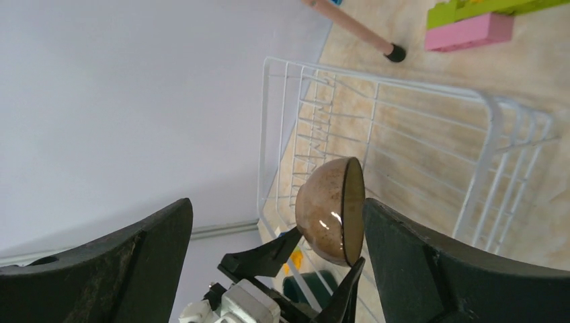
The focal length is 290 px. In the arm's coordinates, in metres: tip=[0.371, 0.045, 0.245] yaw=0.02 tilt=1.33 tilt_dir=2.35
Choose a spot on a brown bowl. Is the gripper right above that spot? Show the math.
Brown bowl: at (329, 202)
Going straight down, the gripper lands at: (551, 182)
Error right in the picture ≈ -0.114 m
Error up in the picture ≈ -0.031 m
Picture right, in the arm's axes = (cos(yaw), sin(yaw)) = (cos(0.02), sin(0.02)) = (1.000, 0.020)
Picture up, in the arm's axes = (-sin(yaw), cos(yaw)) = (-0.020, 1.000)
Move = error right * picture right + error up * picture up = -0.114 * (1.000, 0.020) + (-0.031) * (-0.020, 1.000) = (-0.113, -0.033) m
Goal = tip + move = (0.371, 0.045) + (-0.113, -0.033) = (0.258, 0.012) m
Distance to move = sqrt((-0.113)^2 + (-0.033)^2) = 0.118 m
Lined up (within 0.02 m)? 0.118 >= 0.02, so no
